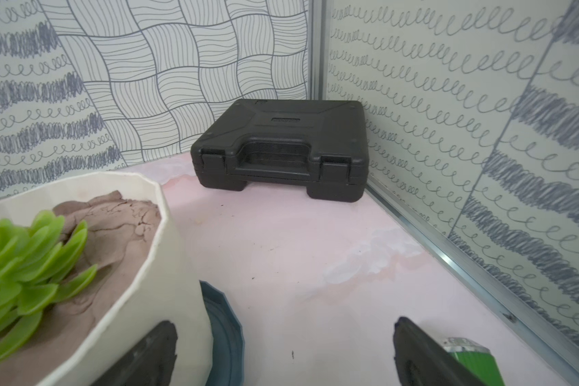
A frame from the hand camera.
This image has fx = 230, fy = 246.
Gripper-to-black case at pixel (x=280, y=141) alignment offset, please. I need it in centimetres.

Left by 0.3 centimetres / up by 1.7 centimetres.

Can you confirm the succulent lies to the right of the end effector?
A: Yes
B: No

B

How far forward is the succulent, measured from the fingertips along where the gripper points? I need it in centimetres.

0.5 centimetres.

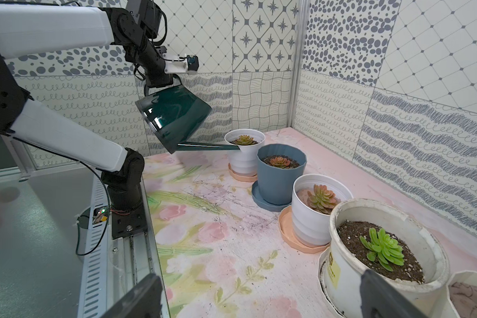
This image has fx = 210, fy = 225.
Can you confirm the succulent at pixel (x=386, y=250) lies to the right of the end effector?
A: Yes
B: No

A

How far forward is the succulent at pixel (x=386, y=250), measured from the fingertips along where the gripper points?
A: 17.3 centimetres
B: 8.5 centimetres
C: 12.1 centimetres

A

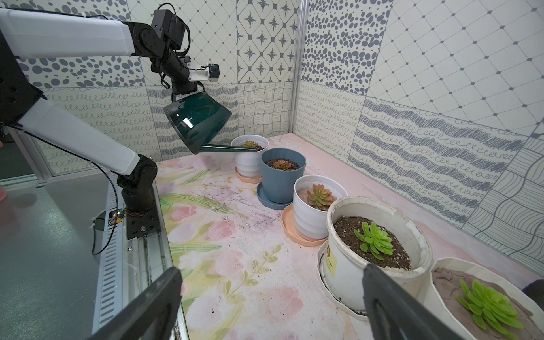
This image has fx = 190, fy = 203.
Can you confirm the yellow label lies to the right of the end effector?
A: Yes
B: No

A

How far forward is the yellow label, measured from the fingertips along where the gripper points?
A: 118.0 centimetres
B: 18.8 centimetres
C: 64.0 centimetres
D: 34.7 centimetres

B

